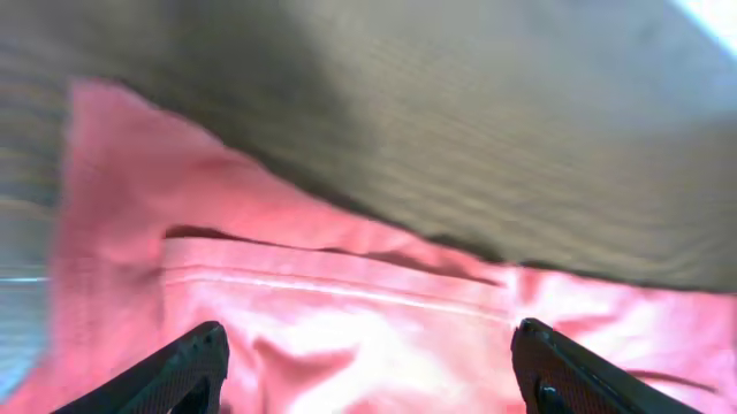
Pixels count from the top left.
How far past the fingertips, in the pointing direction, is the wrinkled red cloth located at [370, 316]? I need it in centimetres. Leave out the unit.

8.0

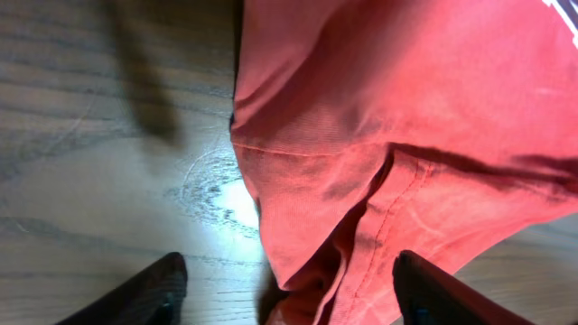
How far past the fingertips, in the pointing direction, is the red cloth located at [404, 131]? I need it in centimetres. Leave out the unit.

6.2

